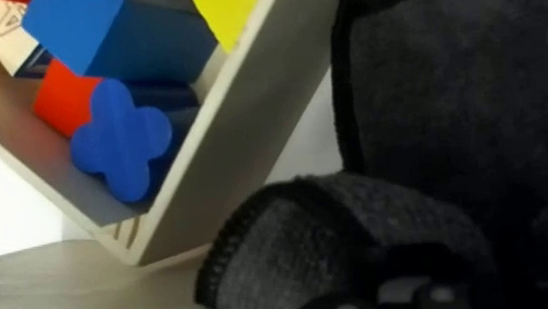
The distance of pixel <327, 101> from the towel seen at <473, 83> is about 63 millimetres.
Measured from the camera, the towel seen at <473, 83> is 194 millimetres away.
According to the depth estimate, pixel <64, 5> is 217 millimetres from the camera.
